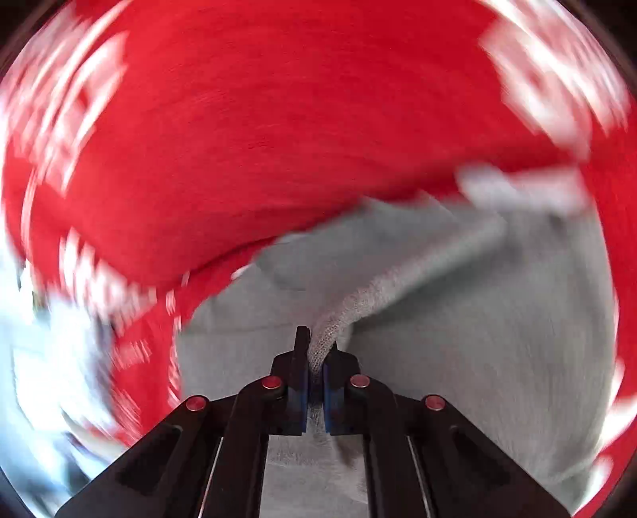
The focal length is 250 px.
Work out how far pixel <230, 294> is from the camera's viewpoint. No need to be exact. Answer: about 26 centimetres
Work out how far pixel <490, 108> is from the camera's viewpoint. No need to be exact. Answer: about 10 centimetres
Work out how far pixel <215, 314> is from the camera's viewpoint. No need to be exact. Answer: about 26 centimetres
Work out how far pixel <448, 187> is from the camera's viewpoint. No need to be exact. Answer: about 16 centimetres
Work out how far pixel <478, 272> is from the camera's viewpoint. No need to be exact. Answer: about 13 centimetres
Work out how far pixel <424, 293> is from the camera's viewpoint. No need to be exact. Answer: about 14 centimetres
